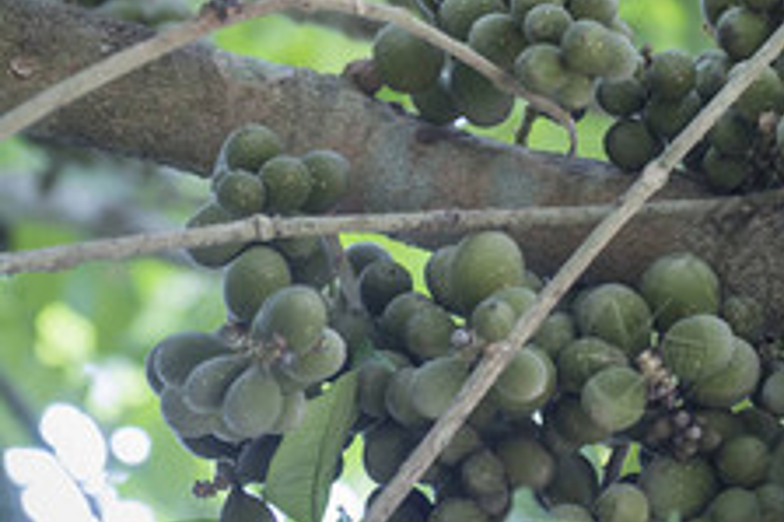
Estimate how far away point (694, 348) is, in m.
1.53
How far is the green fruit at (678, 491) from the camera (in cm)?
153.5
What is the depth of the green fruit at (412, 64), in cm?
159.7
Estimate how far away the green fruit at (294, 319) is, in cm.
150.7
